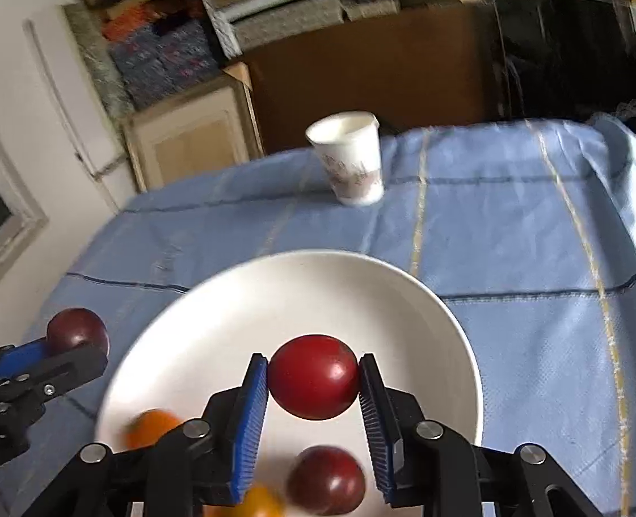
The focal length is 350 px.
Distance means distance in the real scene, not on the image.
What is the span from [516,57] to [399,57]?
394 mm

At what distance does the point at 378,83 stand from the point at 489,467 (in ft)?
3.853

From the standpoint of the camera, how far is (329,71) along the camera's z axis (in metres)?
1.060

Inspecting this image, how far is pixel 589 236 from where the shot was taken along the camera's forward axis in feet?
0.803

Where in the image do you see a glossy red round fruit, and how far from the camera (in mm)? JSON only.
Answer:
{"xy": [315, 383], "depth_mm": 109}

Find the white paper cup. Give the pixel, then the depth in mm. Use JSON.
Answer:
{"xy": [349, 156], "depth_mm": 337}

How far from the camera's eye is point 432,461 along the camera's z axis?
0.225 ft

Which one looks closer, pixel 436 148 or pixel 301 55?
pixel 436 148

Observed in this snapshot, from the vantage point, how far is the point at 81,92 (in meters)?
1.142

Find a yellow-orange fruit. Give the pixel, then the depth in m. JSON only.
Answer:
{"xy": [255, 512], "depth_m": 0.134}

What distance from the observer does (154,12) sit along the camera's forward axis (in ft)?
3.774

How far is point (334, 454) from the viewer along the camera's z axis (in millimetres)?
148

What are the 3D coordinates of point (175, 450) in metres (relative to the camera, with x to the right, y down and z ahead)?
(-0.033, 0.044, 0.067)

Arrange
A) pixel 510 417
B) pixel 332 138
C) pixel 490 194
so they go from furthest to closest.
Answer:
pixel 332 138 > pixel 490 194 > pixel 510 417

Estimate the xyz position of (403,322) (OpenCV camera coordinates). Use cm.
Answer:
(5.6, 4.2, 22.4)

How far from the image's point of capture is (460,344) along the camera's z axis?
18.1 centimetres

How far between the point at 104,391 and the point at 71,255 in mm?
1232

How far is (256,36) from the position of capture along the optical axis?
3.546ft

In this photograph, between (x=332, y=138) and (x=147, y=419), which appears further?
(x=332, y=138)

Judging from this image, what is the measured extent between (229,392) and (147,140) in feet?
5.028
